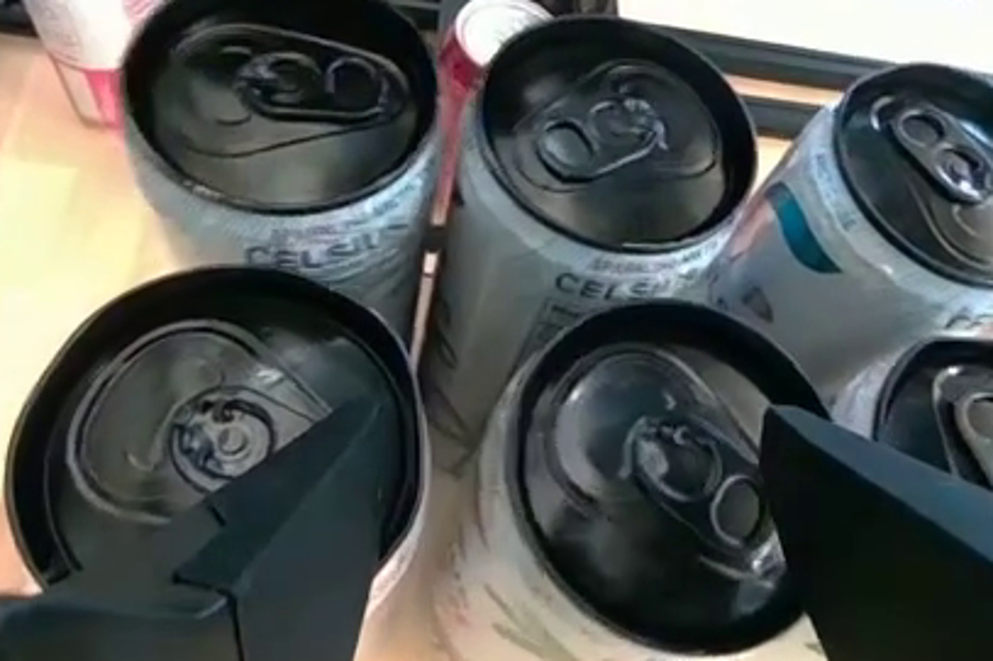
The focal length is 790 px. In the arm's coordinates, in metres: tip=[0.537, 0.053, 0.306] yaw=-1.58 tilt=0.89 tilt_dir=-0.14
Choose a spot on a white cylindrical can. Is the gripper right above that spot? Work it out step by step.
White cylindrical can: pixel (611, 574)
Where the gripper would land: (581, 452)
Offset right in the picture ~ 0.004 m
Offset up in the picture ~ -0.017 m
Picture right, in the arm's axes = (cos(yaw), sin(yaw)) = (cos(-1.58), sin(-1.58)) = (-0.009, -1.000)
Picture up, in the arm's axes = (-sin(yaw), cos(yaw)) = (1.000, -0.009)
Move = offset right * picture right + offset up * picture up = 0.004 * (-0.009, -1.000) + (-0.017) * (1.000, -0.009) = (-0.017, -0.004) m
New position = tip + move = (0.537, 0.053) + (-0.017, -0.004) = (0.520, 0.049) m
Length of the move = sqrt((-0.017)**2 + (-0.004)**2) = 0.017 m
Lined up (within 0.02 m)? 0.017 < 0.02, so yes
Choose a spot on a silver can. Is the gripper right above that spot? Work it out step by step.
Silver can: pixel (279, 67)
Where the gripper would land: (581, 452)
Offset right in the picture ~ -0.052 m
Offset up in the picture ~ 0.064 m
Picture right, in the arm's axes = (cos(yaw), sin(yaw)) = (cos(-1.58), sin(-1.58)) = (-0.009, -1.000)
Picture up, in the arm's axes = (-sin(yaw), cos(yaw)) = (1.000, -0.009)
Move = offset right * picture right + offset up * picture up = -0.052 * (-0.009, -1.000) + 0.064 * (1.000, -0.009) = (0.064, 0.051) m
New position = tip + move = (0.537, 0.053) + (0.064, 0.051) = (0.601, 0.104) m
Length of the move = sqrt(0.064**2 + 0.051**2) = 0.082 m
Lined up (within 0.02 m)? 0.082 >= 0.02, so no
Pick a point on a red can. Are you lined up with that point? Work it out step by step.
Red can: pixel (496, 15)
Where the gripper would land: (581, 452)
Offset right in the picture ~ 0.005 m (measured parallel to the ground, though from here the point appears left of the landing spot)
Offset up in the picture ~ 0.281 m
Picture right, in the arm's axes = (cos(yaw), sin(yaw)) = (cos(-1.58), sin(-1.58)) = (-0.009, -1.000)
Picture up, in the arm's axes = (-sin(yaw), cos(yaw)) = (1.000, -0.009)
Move = offset right * picture right + offset up * picture up = 0.005 * (-0.009, -1.000) + 0.281 * (1.000, -0.009) = (0.281, -0.008) m
New position = tip + move = (0.537, 0.053) + (0.281, -0.008) = (0.818, 0.045) m
Length of the move = sqrt(0.281**2 + (-0.008)**2) = 0.281 m
Lined up (within 0.02 m)? 0.281 >= 0.02, so no
